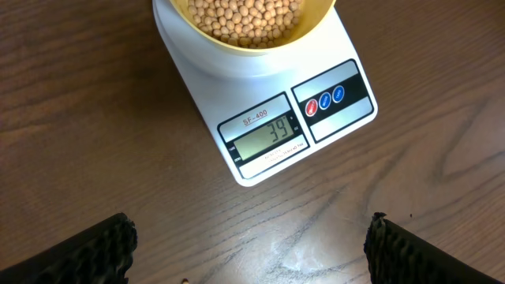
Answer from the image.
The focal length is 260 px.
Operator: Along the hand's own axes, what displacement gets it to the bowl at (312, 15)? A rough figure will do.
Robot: 4 cm to the right, 7 cm up, 13 cm forward
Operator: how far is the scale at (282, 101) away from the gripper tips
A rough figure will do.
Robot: 15 cm
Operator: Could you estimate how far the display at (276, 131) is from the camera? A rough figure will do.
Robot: 23 cm
